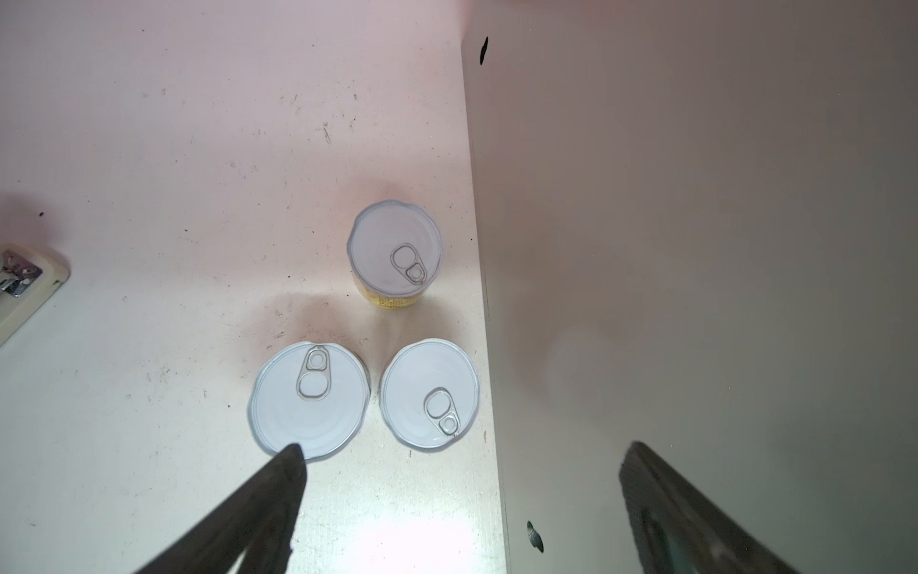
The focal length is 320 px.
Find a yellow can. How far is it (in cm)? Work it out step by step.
Pixel: (397, 240)
Endpoints: (348, 244), (440, 265)
Apparent size = sqrt((440 - 348)**2 + (265 - 244)**2) = 94 px
Actual size ~ 7.2 cm
Depth = focal length * actual size / apparent size = 320 * 7.2 / 94 = 24.5 cm
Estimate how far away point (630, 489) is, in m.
0.09
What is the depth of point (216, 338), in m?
0.26
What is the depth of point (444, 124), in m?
0.36
